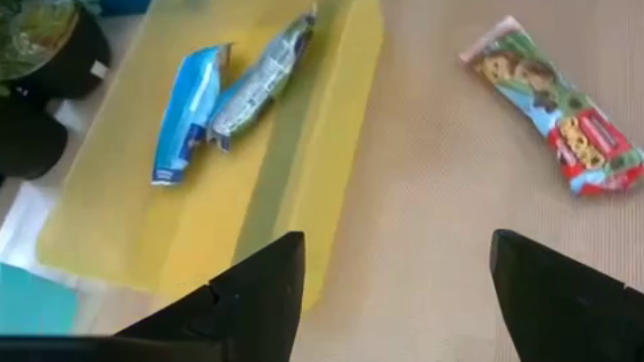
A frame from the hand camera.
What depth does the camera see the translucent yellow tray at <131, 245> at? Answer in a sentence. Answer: The estimated depth of the translucent yellow tray at <131, 245> from the camera is 0.336 m.
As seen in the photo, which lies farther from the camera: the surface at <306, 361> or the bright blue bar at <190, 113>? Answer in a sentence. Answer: Looking at the surface at <306, 361> and the bright blue bar at <190, 113>, the one further back is the bright blue bar at <190, 113>.
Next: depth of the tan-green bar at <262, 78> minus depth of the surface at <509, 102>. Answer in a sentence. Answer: The depth of the tan-green bar at <262, 78> exceeds that of the surface at <509, 102> by 0.068 m.
